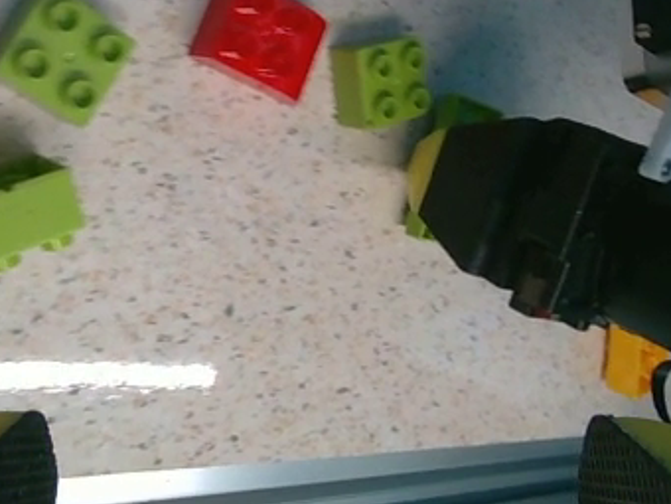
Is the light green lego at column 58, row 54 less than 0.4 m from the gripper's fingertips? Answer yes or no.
yes

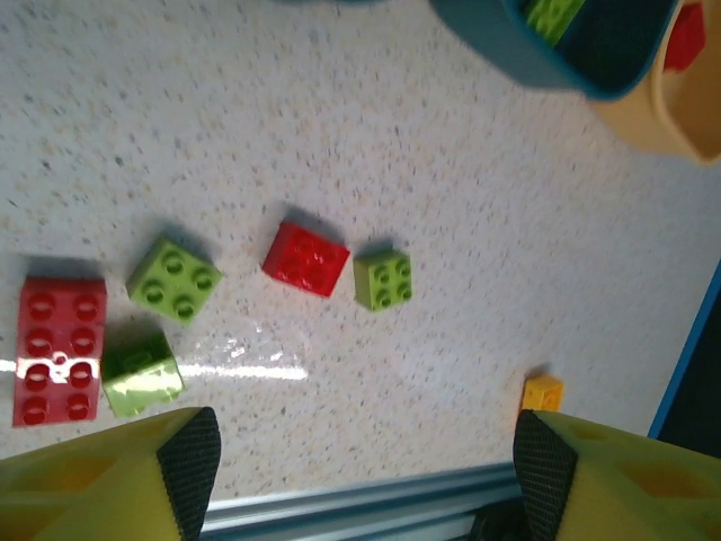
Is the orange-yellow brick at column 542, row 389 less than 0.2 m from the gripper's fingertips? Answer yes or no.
no

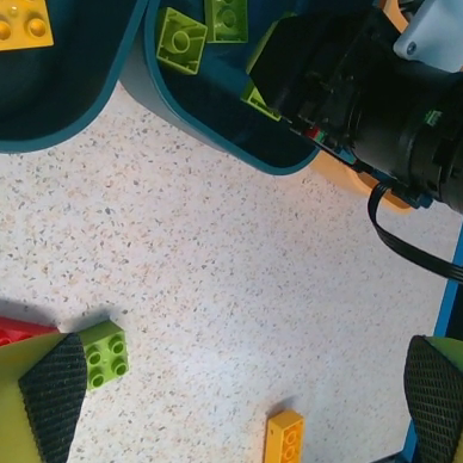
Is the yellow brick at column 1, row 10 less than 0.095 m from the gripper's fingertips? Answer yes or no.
no

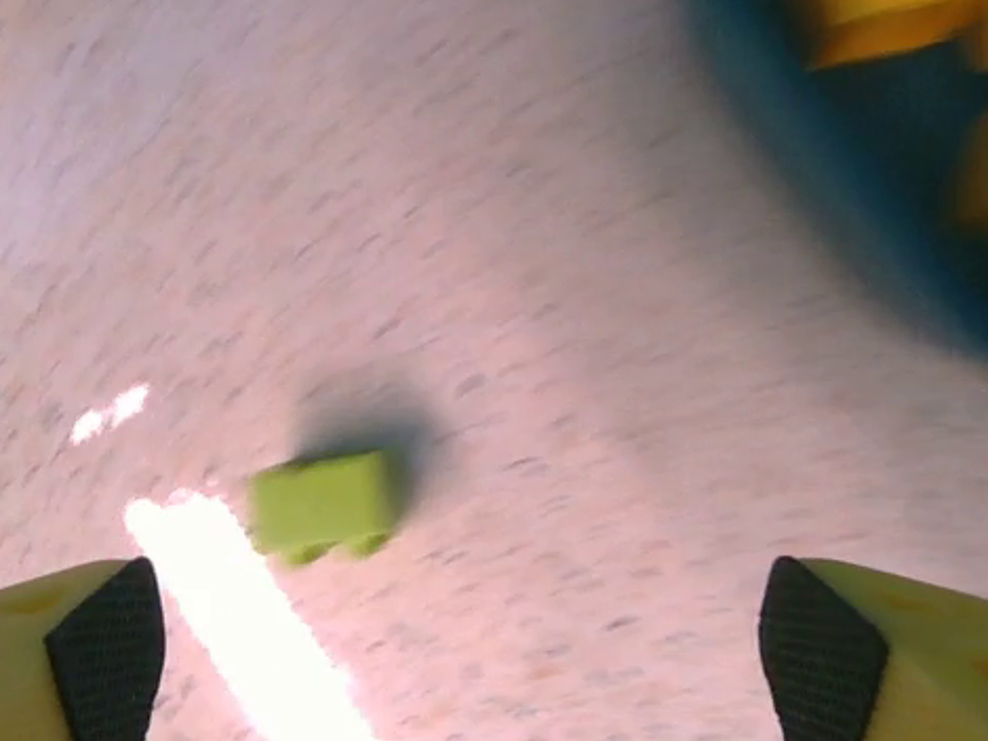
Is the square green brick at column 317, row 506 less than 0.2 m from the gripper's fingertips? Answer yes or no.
yes

